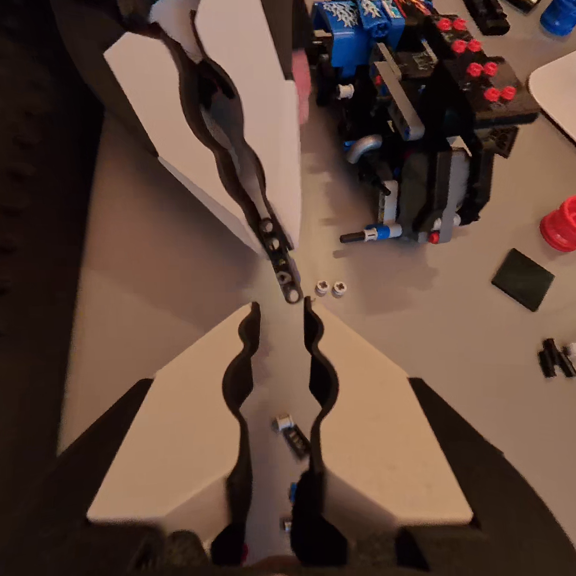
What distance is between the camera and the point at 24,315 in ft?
0.56

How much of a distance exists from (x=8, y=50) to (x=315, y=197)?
198 mm

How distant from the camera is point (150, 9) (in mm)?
166

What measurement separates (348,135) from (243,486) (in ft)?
0.74

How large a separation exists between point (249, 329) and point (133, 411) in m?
0.05

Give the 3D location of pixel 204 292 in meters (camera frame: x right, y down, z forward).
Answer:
(-0.047, 0.005, 0.209)

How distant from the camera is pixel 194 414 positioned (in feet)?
0.26

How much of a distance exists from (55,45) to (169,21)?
125 millimetres

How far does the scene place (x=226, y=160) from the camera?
16.9 centimetres

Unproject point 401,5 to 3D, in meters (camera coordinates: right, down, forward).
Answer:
(0.063, -0.154, 0.236)

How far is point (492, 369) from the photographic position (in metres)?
0.21

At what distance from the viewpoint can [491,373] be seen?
0.693 feet

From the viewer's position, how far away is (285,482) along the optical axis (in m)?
0.17

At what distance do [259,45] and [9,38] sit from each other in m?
0.19

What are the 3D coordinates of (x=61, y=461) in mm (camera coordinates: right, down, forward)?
(-44, 34, 67)

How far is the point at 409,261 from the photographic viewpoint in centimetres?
23.9

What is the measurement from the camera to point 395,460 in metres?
0.07

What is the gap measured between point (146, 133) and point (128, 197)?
7.4 cm
